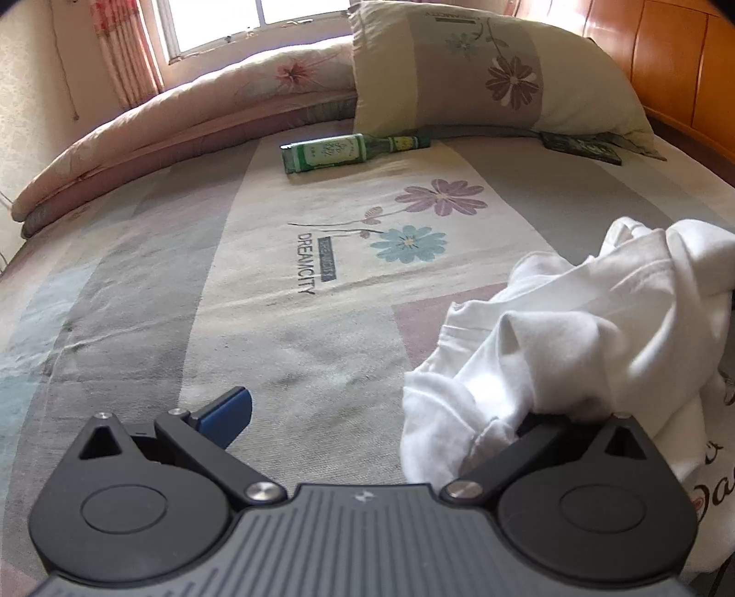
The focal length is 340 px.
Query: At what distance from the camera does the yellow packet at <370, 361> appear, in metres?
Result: I can't answer that: there isn't a yellow packet in the photo.
Query: need distance point <219, 228> to point <505, 159>
Use metres.
Result: Roughly 0.414 m in a straight line.
Query: Find the folded pink quilt and give the pixel.
Result: <184, 124>
Query: Find a patterned bedspread. Give the pixel, then the depth in metres.
Result: <276, 299>, 0.283 m
Query: Give the pixel coordinates of a dark flat packet.
Result: <584, 147>
Query: Does point <380, 38> sit beyond the 0.8 m mark from the camera?
Result: No
